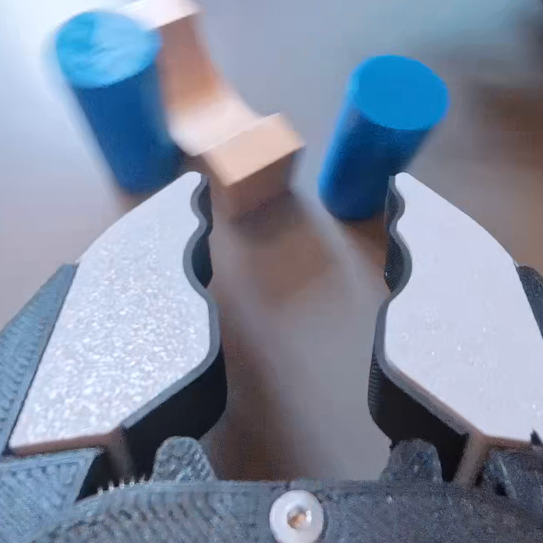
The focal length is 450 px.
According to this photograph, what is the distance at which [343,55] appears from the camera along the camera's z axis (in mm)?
205

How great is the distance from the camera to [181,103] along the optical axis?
18.0cm

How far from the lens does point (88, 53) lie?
12.3 cm

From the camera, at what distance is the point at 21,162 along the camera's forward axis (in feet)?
0.587

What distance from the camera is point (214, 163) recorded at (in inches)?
5.99

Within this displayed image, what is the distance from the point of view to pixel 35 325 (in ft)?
0.271

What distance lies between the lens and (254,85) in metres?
0.197

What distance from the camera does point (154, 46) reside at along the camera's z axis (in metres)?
0.125

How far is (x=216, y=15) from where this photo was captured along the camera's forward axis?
208 millimetres
